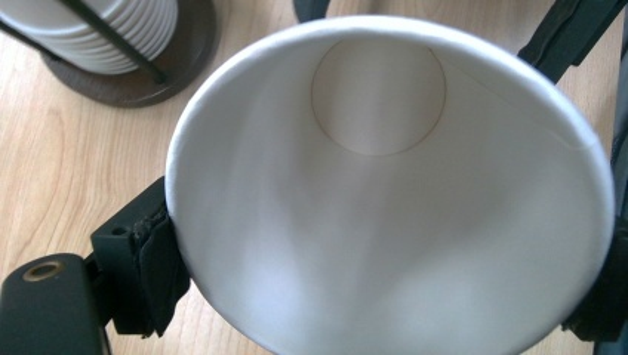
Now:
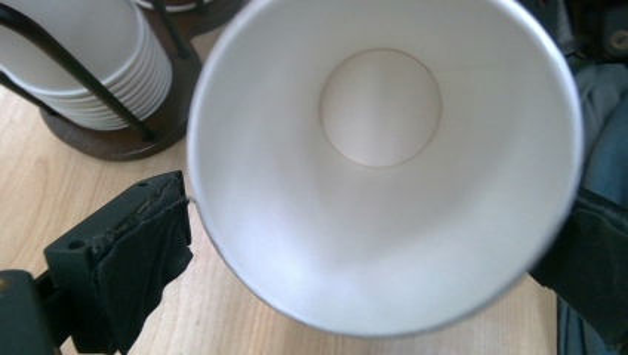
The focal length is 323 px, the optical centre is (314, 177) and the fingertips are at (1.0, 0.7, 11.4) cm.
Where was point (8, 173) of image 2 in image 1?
[22, 126]
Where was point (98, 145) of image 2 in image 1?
[109, 91]
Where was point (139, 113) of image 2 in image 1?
[147, 51]
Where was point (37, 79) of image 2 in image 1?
[30, 15]
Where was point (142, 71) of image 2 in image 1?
[144, 2]
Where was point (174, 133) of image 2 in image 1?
[187, 74]
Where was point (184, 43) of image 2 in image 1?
out of view
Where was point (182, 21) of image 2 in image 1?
out of view
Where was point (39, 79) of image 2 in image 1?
[31, 15]
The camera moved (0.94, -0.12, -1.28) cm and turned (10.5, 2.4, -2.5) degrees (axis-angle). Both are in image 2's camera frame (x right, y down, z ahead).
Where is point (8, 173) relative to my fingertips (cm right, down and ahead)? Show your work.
Same point in image 1: (22, 126)
Lens distortion: small
Without the rotation = (22, 126) rotated by (-10.5, -2.4, 2.5) degrees = (3, 172)
Disparity in x = 3 - 8 = -5 px, too small to triangulate
Depth ≈ 20.7 cm
Right of the camera ≈ -19.8 cm
Down from the camera ≈ -0.2 cm
Offset = (right, down, depth) - fingertips = (-19.8, -0.2, 20.7) - (1.0, 0.7, 11.4) = (-20.8, -0.9, 9.3) cm
Between the fingers? no
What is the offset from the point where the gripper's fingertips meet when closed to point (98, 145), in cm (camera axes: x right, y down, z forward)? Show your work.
Same point in image 1: (109, 91)
Lens distortion: small
Without the rotation = (109, 91) rotated by (-10.5, -2.4, 2.5) degrees = (100, 142)
Disparity in y = 142 - 145 = -3 px, too small to triangulate
Depth ≈ 20.5 cm
Right of the camera = (x - centre x) * depth / focal length = (98 - 314) * 20.5 / 323 = -13.7 cm
Down from the camera = (y - centre y) * depth / focal length = (145 - 177) * 20.5 / 323 = -2.0 cm
Offset = (right, down, depth) - fingertips = (-13.7, -2.0, 20.5) - (1.0, 0.7, 11.4) = (-14.7, -2.7, 9.1) cm
Between the fingers? no
